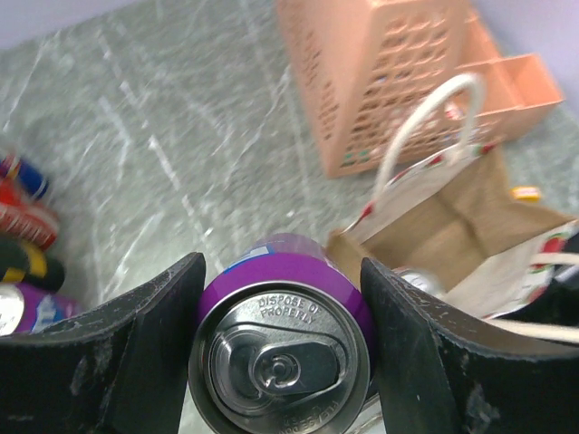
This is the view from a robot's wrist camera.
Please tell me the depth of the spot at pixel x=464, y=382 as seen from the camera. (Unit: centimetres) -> It's 6.0 cm away.
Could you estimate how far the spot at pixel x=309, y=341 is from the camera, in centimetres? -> The camera is 9.9 cm from the spot at pixel x=309, y=341.
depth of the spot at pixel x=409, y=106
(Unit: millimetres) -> Estimated at 393 mm.
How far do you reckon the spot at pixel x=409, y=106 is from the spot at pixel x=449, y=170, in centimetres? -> 8.8 cm
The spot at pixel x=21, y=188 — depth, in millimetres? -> About 411 mm from the camera.
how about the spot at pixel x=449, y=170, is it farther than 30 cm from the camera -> yes
